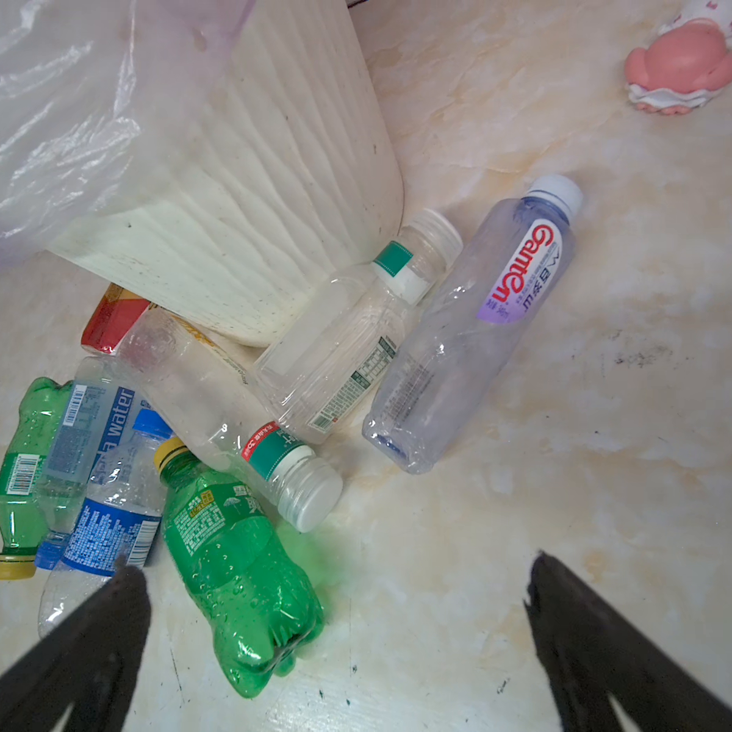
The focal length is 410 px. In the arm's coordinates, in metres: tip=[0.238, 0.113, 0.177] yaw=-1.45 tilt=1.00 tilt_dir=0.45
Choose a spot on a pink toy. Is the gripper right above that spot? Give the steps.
Pink toy: pixel (678, 72)
Going straight down, the gripper lands at: (476, 576)
Offset right in the image ≈ 0.160 m
Offset up in the image ≈ 0.258 m
Image right, in the arm's axes = (cos(yaw), sin(yaw)) = (cos(-1.45), sin(-1.45)) = (0.121, -0.993)
Image up, in the arm's axes = (-sin(yaw), cos(yaw)) = (0.993, 0.121)
Move = offset right * image right + offset up * image up = 0.160 * (0.121, -0.993) + 0.258 * (0.993, 0.121) = (0.276, -0.128) m
New position = tip + move = (0.238, 0.113) + (0.276, -0.128) = (0.514, -0.015) m
Distance to move = sqrt(0.276^2 + (-0.128)^2) = 0.304 m
Lined up (within 0.02 m)? 0.304 >= 0.02, so no
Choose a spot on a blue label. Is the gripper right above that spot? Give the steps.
Blue label: pixel (112, 532)
Going straight down, the gripper lands at: (476, 576)
Offset right in the image ≈ -0.246 m
Offset up in the image ≈ 0.023 m
Image right, in the arm's axes = (cos(yaw), sin(yaw)) = (cos(-1.45), sin(-1.45)) = (0.121, -0.993)
Image up, in the arm's axes = (-sin(yaw), cos(yaw)) = (0.993, 0.121)
Move = offset right * image right + offset up * image up = -0.246 * (0.121, -0.993) + 0.023 * (0.993, 0.121) = (-0.007, 0.247) m
New position = tip + move = (0.238, 0.113) + (-0.007, 0.247) = (0.231, 0.360) m
Distance to move = sqrt((-0.007)^2 + 0.247^2) = 0.247 m
Lined up (within 0.02 m)? 0.247 >= 0.02, so no
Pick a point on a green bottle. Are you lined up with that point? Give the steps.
Green bottle: pixel (251, 590)
Going straight down, the gripper lands at: (476, 576)
Offset right in the image ≈ -0.116 m
Offset up in the image ≈ -0.008 m
Image right, in the arm's axes = (cos(yaw), sin(yaw)) = (cos(-1.45), sin(-1.45)) = (0.121, -0.993)
Image up, in the arm's axes = (-sin(yaw), cos(yaw)) = (0.993, 0.121)
Move = offset right * image right + offset up * image up = -0.116 * (0.121, -0.993) + (-0.008) * (0.993, 0.121) = (-0.022, 0.114) m
New position = tip + move = (0.238, 0.113) + (-0.022, 0.114) = (0.216, 0.227) m
Distance to move = sqrt((-0.022)^2 + 0.114^2) = 0.116 m
Lined up (within 0.02 m)? 0.116 >= 0.02, so no
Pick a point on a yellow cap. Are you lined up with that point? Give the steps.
Yellow cap: pixel (14, 568)
Going straight down, the gripper lands at: (476, 576)
Offset right in the image ≈ -0.372 m
Offset up in the image ≈ -0.001 m
Image right, in the arm's axes = (cos(yaw), sin(yaw)) = (cos(-1.45), sin(-1.45)) = (0.121, -0.993)
Image up, in the arm's axes = (-sin(yaw), cos(yaw)) = (0.993, 0.121)
Move = offset right * image right + offset up * image up = -0.372 * (0.121, -0.993) + (-0.001) * (0.993, 0.121) = (-0.046, 0.369) m
New position = tip + move = (0.238, 0.113) + (-0.046, 0.369) = (0.192, 0.482) m
Distance to move = sqrt((-0.046)^2 + 0.369^2) = 0.372 m
Lined up (within 0.02 m)? 0.372 >= 0.02, so no
